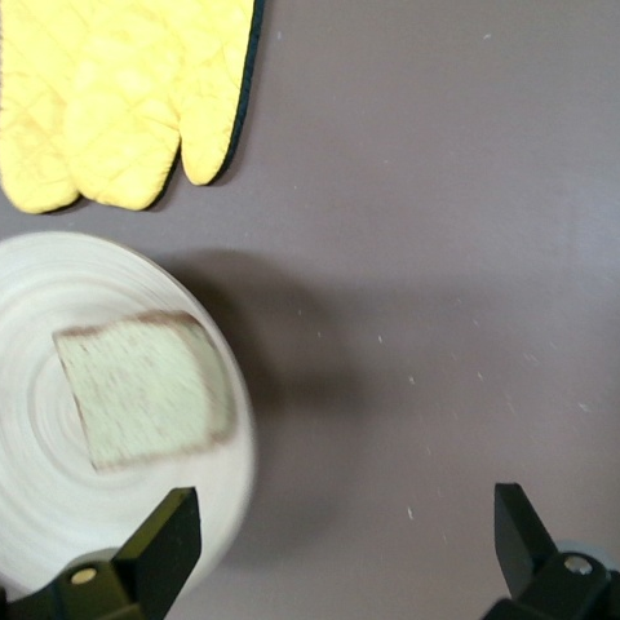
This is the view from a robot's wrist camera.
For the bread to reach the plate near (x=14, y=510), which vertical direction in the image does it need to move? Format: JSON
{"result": "down"}
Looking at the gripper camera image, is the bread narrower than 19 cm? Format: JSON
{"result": true}
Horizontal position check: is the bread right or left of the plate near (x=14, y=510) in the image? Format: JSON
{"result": "right"}
